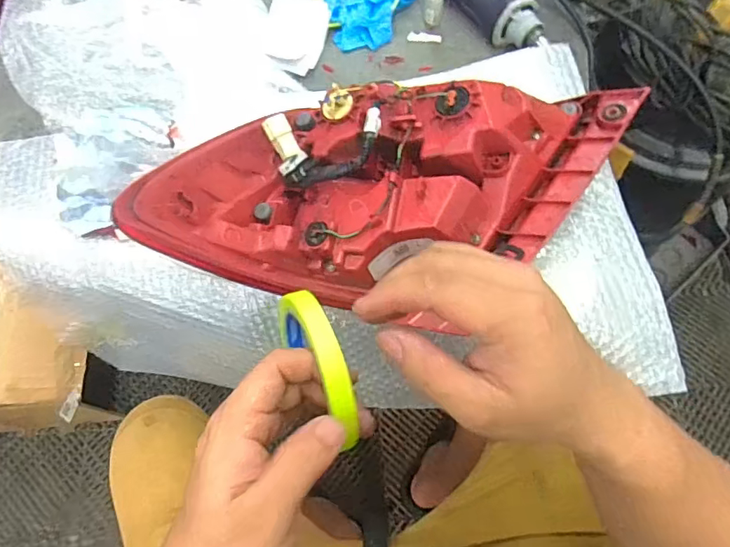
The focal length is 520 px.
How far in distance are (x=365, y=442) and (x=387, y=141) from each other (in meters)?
0.734

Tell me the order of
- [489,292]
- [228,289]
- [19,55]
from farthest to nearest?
[19,55] > [228,289] > [489,292]

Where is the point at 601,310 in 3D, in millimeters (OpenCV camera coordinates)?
(231, 35, 520)

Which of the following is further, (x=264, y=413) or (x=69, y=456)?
(x=69, y=456)

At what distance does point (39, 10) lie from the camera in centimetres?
66.2

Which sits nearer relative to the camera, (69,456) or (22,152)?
(22,152)

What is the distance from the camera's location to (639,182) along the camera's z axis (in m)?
0.906

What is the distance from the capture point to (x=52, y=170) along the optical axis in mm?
573

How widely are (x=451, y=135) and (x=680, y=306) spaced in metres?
0.967

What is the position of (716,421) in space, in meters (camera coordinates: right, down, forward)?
(0.716, 0.299, 1.108)

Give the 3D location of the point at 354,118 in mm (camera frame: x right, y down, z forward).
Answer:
(-11, -149, 486)

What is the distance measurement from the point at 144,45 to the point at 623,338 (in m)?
0.636

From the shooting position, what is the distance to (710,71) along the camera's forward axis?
634mm

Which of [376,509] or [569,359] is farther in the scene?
[376,509]

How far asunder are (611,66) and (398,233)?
53.4 centimetres

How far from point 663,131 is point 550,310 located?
0.630 m

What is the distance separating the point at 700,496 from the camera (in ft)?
0.987

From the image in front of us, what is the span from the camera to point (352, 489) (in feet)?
3.374

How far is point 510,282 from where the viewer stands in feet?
0.827

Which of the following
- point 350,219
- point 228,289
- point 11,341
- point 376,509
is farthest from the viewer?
point 376,509

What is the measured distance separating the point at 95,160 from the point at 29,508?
2.750ft

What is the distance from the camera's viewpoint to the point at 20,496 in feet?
3.405

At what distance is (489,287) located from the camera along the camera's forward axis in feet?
0.821
